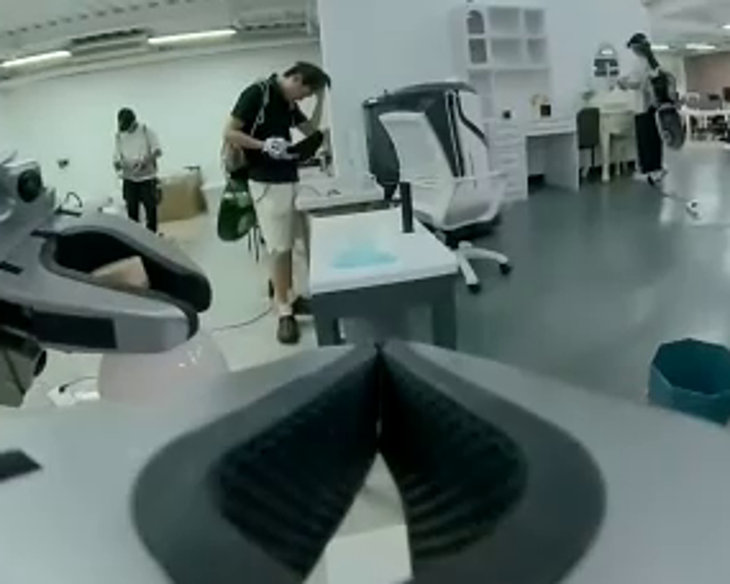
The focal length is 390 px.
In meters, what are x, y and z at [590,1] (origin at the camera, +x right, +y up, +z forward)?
(2.722, 3.207, 3.223)

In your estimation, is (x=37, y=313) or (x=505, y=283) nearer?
(x=37, y=313)

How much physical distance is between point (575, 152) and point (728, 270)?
87.13 inches

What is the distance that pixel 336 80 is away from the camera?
8.280 ft

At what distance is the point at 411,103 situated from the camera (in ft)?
7.286

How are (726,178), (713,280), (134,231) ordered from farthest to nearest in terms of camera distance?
(726,178)
(713,280)
(134,231)

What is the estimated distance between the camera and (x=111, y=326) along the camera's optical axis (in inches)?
6.67

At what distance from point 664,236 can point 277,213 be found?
98.68 inches

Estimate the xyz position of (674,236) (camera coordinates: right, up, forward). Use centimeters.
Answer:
(205.1, 22.4, 216.9)

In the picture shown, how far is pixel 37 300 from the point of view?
0.158 metres

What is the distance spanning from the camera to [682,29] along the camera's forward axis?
472.3 cm

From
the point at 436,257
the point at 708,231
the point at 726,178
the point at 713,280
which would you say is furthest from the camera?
the point at 726,178

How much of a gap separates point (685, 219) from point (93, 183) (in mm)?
7163

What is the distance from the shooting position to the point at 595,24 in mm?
3341

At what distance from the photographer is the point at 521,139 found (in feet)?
10.551

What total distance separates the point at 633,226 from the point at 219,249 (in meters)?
3.862

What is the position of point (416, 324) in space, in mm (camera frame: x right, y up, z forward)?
(196, -126, 1540)

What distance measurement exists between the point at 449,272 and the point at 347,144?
1.926 metres

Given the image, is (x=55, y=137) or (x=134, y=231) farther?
(x=55, y=137)

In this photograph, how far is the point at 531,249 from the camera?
7.901 feet

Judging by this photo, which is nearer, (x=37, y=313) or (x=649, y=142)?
(x=37, y=313)

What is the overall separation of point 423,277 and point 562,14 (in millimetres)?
4116

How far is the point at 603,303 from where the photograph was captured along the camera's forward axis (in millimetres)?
1701
